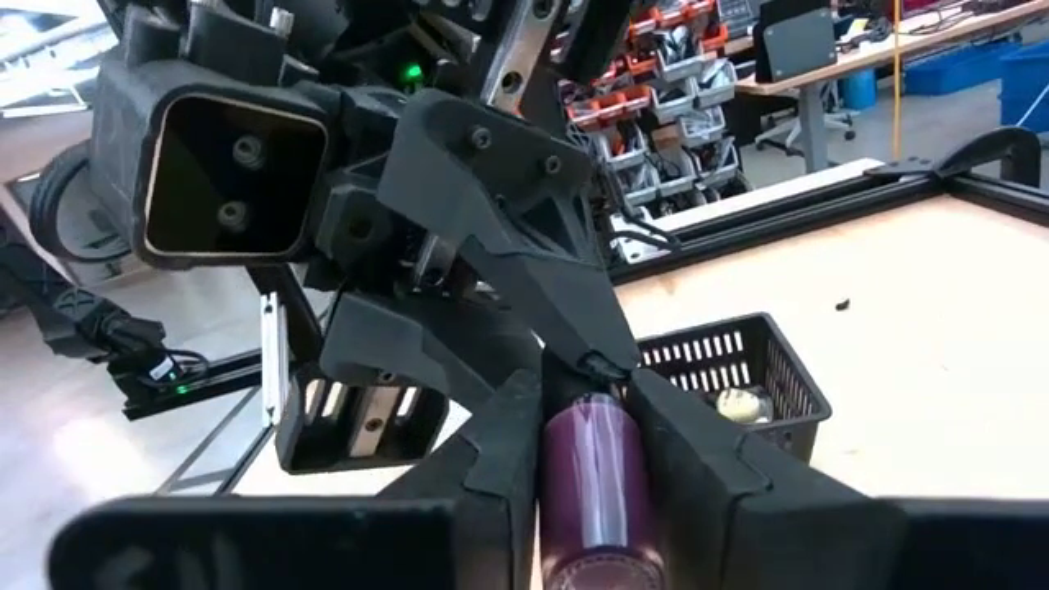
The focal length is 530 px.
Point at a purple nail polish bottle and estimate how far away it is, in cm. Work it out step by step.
Pixel: (595, 476)
Opposite edges: (541, 491), (648, 491)
Size in the image = 648 - 541 = 107 px
Physical size: about 1.6 cm
Depth = focal length * physical size / size in the image = 530 * 1.6 / 107 = 7.9 cm
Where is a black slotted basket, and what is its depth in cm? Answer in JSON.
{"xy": [746, 379], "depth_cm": 35.9}
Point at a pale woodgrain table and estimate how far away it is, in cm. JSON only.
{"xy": [918, 328], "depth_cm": 36.7}
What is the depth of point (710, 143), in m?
2.088
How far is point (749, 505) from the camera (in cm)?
5.7
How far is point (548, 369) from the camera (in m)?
0.111
